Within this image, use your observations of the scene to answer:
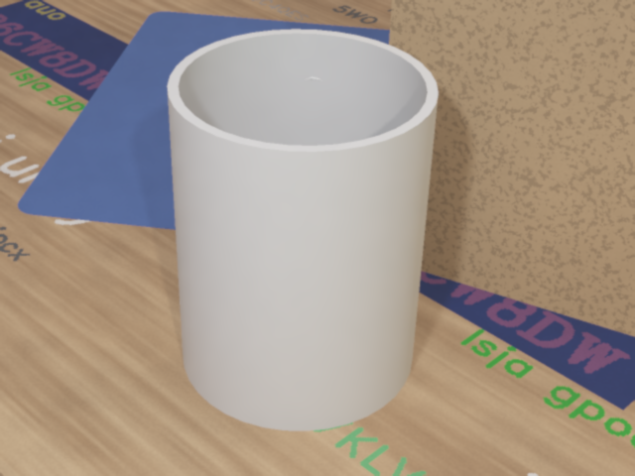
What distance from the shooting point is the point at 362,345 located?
1.053 ft

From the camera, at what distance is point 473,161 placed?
369 millimetres

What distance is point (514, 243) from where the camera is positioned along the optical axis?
0.379 m

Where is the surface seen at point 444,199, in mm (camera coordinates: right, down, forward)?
(44, -13, 383)

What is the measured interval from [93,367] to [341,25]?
292mm

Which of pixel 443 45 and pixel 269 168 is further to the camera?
pixel 443 45

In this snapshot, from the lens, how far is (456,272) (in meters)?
0.396

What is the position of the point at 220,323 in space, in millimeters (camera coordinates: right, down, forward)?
(-28, 25, 319)

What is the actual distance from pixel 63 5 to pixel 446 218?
1.005 feet

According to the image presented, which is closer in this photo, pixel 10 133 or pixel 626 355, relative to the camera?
pixel 626 355

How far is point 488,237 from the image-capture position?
38.2cm

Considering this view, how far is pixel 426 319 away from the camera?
380mm

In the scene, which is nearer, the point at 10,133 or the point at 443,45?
the point at 443,45

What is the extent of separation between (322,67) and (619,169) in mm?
99

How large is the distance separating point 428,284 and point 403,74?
9.6 cm

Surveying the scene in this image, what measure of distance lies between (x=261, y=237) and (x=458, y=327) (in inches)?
4.26

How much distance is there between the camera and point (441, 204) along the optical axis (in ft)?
1.262

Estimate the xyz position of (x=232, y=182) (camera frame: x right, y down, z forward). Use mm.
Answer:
(-22, -15, 289)

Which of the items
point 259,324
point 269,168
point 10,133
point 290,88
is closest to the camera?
point 269,168

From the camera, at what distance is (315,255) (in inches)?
11.68

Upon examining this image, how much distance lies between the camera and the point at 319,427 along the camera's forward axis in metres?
0.334

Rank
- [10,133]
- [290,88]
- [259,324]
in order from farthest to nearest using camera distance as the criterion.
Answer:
[10,133], [290,88], [259,324]

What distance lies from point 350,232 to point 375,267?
0.054 ft
